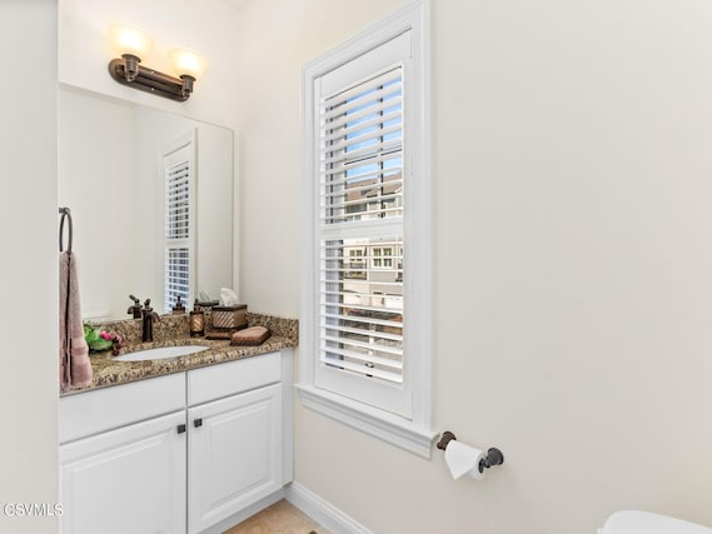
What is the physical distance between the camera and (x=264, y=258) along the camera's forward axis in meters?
2.29

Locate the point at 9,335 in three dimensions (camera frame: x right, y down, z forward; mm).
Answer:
(-685, 136, 751)

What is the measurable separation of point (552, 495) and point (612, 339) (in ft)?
1.77

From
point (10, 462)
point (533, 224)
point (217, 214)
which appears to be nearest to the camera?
point (10, 462)

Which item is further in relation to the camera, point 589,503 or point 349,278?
point 349,278

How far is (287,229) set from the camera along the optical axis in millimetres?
2131

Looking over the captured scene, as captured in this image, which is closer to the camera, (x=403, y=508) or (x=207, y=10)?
(x=403, y=508)

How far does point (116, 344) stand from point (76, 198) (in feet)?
2.44

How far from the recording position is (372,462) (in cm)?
171

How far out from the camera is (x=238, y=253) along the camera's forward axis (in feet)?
8.10

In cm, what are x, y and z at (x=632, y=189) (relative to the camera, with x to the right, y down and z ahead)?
(77, -22, 107)

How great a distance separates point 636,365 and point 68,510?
1.92 metres

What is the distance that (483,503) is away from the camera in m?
1.36

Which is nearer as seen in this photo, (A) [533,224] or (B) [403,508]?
(A) [533,224]

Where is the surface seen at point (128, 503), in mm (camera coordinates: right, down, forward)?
(-896, 929, 1496)

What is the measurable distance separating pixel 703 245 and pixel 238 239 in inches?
87.5

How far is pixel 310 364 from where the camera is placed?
198 centimetres

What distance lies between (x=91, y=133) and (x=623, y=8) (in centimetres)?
224

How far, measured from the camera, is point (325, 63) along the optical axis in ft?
6.14

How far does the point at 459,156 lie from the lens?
1.42 m

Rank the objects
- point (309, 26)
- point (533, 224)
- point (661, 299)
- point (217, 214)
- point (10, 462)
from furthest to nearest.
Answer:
point (217, 214) > point (309, 26) > point (533, 224) > point (661, 299) > point (10, 462)

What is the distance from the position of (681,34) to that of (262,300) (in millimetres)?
2095

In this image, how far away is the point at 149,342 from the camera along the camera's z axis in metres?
2.01
